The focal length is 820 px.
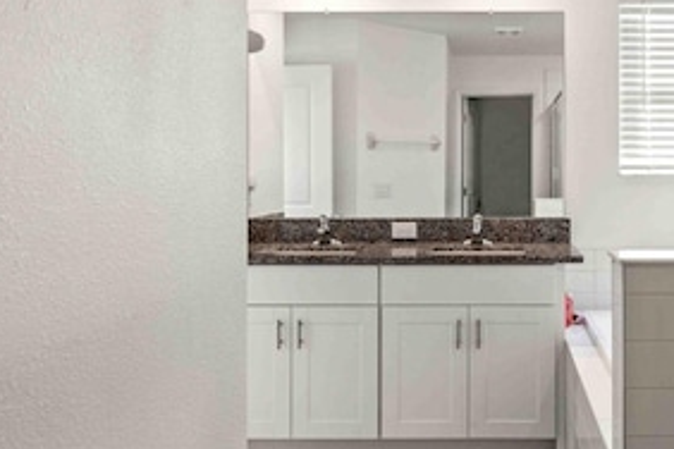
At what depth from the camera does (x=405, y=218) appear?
3984mm

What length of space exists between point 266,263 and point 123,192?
8.87 ft

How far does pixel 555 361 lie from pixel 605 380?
30.4 inches

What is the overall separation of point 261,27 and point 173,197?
317 cm

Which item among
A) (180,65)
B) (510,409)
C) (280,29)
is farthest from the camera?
(280,29)

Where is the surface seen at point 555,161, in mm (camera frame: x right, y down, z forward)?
(1058, -306, 3841)

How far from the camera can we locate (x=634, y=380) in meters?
1.72

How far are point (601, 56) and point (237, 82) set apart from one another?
293cm

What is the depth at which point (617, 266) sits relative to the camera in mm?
1800

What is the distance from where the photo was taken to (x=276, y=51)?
4.06 m

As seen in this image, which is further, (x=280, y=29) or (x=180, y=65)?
(x=280, y=29)

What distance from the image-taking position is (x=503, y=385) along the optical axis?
3429mm

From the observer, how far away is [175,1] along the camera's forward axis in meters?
1.00

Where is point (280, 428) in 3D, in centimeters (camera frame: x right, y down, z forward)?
(-22, 86, 364)

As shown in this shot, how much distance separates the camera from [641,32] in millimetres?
3697

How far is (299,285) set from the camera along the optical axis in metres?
3.60

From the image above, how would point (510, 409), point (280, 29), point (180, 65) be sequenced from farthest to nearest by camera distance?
point (280, 29)
point (510, 409)
point (180, 65)

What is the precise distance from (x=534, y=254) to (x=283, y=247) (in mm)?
1229

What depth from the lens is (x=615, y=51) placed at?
3732 millimetres

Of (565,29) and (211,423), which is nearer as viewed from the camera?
(211,423)

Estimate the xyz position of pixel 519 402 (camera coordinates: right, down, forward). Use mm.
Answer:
(774, 753, 3415)

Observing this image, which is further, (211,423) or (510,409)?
(510,409)

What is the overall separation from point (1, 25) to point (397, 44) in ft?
11.2
